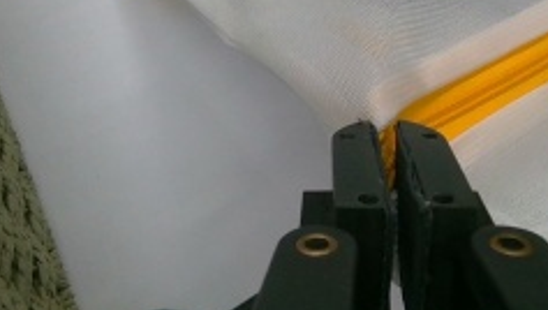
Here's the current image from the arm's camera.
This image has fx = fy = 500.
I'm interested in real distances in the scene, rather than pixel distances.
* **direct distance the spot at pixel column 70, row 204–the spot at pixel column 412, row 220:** 14.2 centimeters
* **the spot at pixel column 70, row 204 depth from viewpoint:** 18.6 centimeters
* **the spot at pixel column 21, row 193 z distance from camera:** 17.0 centimeters
